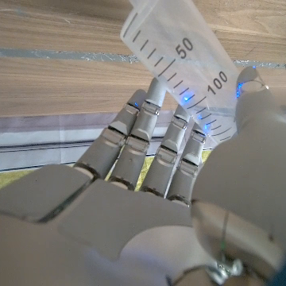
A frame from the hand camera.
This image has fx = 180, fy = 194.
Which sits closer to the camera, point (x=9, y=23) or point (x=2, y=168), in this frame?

point (x=9, y=23)

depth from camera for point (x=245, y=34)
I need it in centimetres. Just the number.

25.6

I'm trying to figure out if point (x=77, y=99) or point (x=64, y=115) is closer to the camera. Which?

point (x=77, y=99)

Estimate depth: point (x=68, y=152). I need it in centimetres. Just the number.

50.8

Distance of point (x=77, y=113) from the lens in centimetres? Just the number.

51.5

